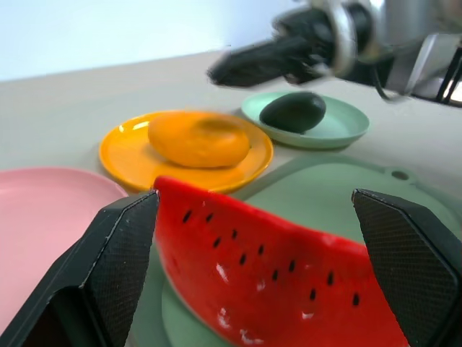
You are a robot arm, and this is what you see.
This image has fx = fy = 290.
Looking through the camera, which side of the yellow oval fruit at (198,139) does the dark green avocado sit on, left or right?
right

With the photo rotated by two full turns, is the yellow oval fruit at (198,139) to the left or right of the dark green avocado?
left

